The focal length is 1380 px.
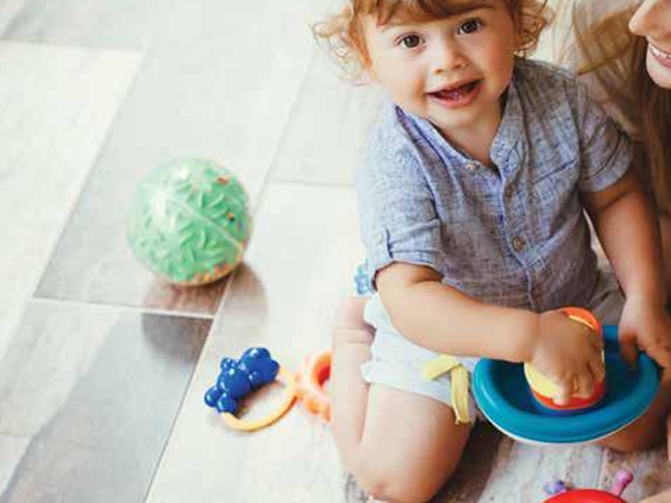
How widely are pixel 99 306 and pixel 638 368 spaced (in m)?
0.68

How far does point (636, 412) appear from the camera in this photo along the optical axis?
134 centimetres

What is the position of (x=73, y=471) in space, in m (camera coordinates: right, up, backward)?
(-0.29, -0.25, -1.56)

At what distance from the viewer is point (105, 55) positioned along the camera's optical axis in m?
2.02

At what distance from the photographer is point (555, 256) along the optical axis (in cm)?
141

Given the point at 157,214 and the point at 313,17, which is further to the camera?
the point at 313,17

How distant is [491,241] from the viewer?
1387 millimetres

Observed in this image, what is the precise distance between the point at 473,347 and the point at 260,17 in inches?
34.3

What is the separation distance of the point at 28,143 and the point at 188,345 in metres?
0.45

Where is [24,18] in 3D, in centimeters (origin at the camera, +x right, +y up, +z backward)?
(-47, 35, -211)

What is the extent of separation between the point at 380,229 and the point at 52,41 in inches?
36.2

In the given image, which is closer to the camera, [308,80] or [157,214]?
[157,214]

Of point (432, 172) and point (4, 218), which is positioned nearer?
point (432, 172)

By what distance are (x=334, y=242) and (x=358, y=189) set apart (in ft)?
1.22

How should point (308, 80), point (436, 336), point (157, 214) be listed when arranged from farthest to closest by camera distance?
point (308, 80) → point (157, 214) → point (436, 336)

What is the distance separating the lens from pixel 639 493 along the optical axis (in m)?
1.44

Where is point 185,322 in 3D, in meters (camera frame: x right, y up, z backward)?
(-0.18, -0.08, -1.68)

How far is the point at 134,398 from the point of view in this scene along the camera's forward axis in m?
1.62

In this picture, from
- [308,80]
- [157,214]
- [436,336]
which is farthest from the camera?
[308,80]

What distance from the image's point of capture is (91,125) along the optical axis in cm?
193

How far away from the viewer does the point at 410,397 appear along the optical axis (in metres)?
1.46

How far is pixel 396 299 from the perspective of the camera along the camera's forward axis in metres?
1.33

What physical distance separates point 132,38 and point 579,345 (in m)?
1.00
